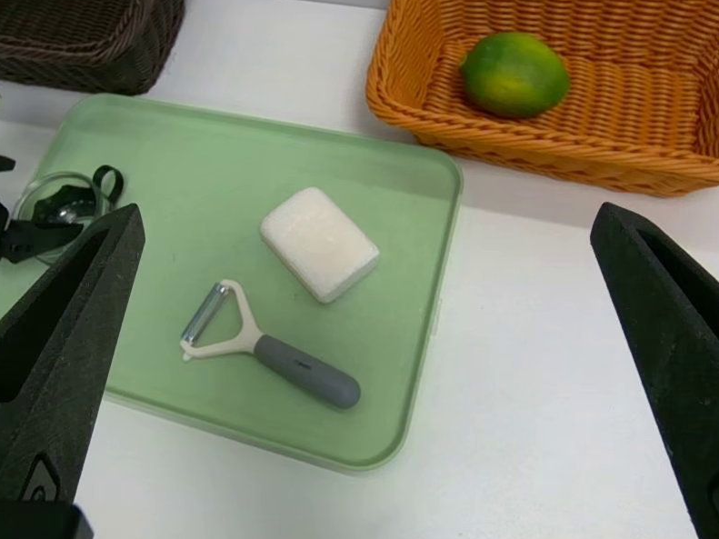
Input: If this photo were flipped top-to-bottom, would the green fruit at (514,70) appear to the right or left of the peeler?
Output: right
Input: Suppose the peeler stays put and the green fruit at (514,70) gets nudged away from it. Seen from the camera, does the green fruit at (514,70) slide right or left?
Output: right
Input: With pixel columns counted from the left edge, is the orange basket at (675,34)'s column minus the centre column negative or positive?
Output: positive
